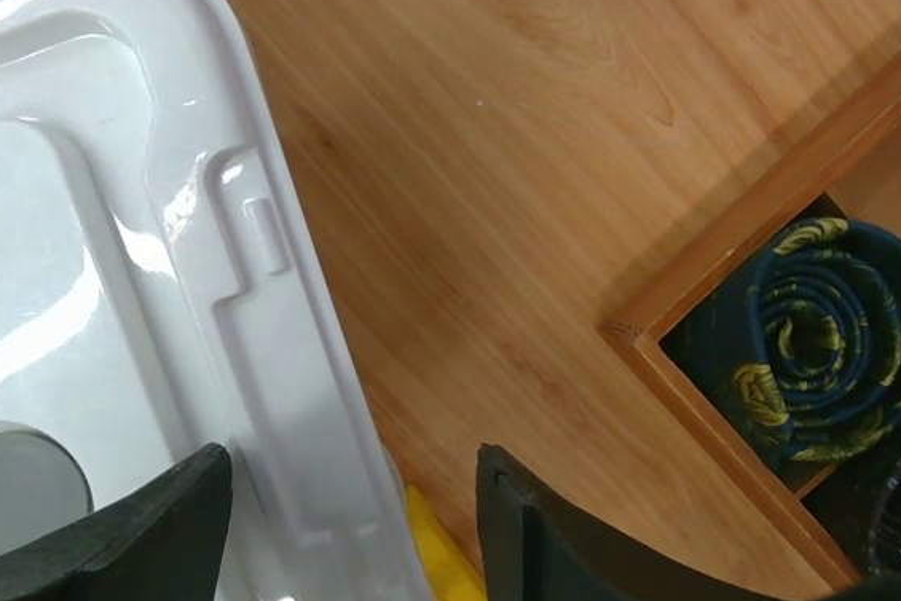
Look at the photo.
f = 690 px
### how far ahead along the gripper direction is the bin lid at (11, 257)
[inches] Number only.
1.0

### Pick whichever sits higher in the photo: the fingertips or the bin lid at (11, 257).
the bin lid at (11, 257)

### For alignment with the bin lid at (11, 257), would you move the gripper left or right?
left

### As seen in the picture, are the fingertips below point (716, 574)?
no

